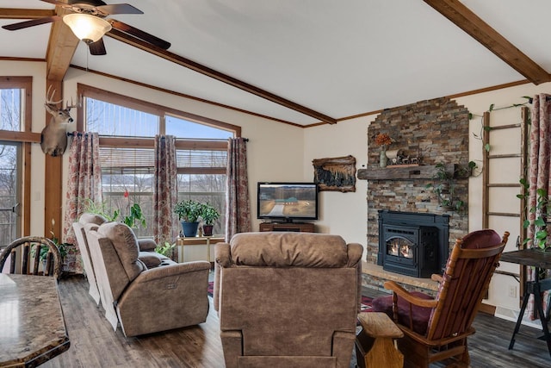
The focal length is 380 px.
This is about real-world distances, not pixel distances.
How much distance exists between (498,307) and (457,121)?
7.09ft

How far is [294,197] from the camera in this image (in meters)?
6.73

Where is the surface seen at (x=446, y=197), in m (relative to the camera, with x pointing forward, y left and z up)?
(4.66, -2.10, -0.17)

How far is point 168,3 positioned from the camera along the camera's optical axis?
360cm

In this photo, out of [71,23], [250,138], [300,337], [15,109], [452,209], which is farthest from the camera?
[250,138]

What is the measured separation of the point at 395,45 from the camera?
144 inches

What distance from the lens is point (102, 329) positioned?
141 inches

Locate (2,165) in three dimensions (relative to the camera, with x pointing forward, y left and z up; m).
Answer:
(5.49, 3.95, 0.26)

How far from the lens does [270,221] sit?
6.85 m

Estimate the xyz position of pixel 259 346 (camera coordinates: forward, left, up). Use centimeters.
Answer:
(226, 9, -96)

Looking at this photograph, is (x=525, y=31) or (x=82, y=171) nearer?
(x=525, y=31)

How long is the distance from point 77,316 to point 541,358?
429cm

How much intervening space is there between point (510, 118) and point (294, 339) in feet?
11.3

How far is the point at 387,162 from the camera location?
538 centimetres

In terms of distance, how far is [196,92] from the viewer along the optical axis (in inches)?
248

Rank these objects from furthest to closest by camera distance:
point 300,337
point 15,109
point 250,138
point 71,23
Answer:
point 250,138 > point 15,109 > point 71,23 > point 300,337

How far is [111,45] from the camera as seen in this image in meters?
4.77

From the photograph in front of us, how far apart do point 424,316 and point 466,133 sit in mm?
2772

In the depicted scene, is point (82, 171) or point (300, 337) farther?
point (82, 171)

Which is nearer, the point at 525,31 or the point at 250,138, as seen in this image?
the point at 525,31

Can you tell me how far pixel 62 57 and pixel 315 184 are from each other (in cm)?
421

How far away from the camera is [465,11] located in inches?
114

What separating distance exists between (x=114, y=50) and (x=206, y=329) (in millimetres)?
3657
